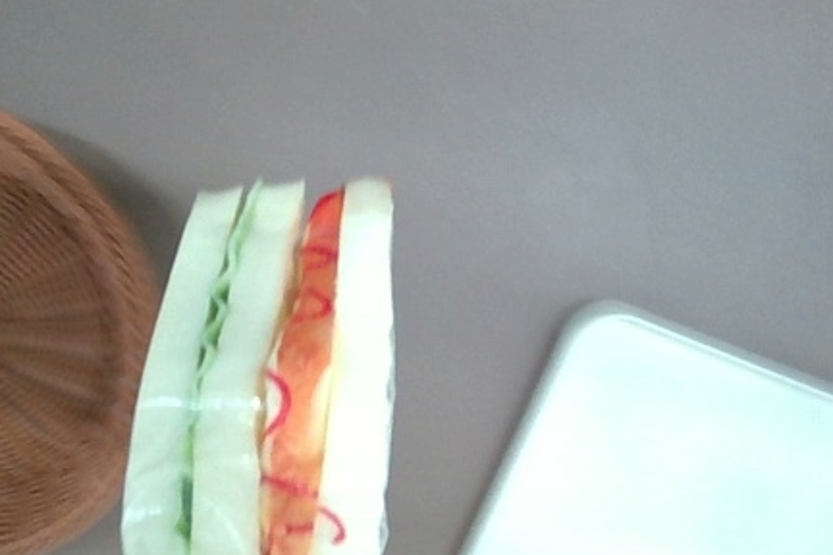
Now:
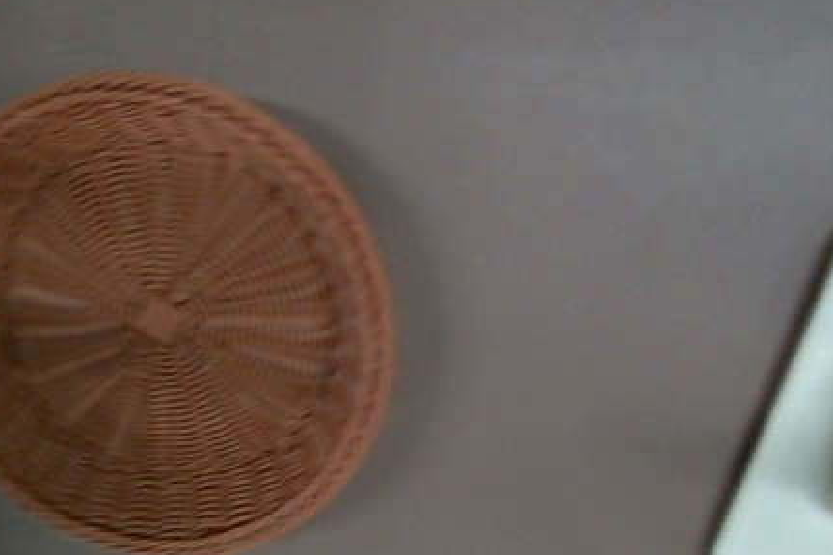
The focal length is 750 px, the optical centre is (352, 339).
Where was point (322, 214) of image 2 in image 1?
[108, 250]
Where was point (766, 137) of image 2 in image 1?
[512, 236]
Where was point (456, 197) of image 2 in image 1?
hidden
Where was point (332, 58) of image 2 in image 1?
[140, 108]
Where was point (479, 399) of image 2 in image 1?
hidden
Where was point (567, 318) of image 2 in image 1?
hidden
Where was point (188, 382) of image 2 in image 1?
out of view
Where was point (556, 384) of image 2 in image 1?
hidden
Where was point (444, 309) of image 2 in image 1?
hidden
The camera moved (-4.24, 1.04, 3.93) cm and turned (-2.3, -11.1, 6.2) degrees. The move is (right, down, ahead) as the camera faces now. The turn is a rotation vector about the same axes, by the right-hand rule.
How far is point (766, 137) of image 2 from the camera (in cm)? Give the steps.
Match in image 1: (512, 236)
Lens distortion: small
Corrected for the turn = (512, 236) rotated by (2.3, 11.1, -6.2) degrees = (659, 172)
Parallax in x = 659 - 766 = -107 px
Pixels from centre = 659 - 352 = 307 px
Depth = (focal length * move right - pixels from centre * move ahead) / parallax = (750 * (-4.24) - 307 * 3.93) / (-107) = (-3180 - 1206.51) / (-107) = -4386.51 / (-107) = 41.0 cm
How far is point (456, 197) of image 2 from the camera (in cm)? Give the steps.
Match in image 1: hidden, so can't triangulate
Depth by eye: about 42.8 cm
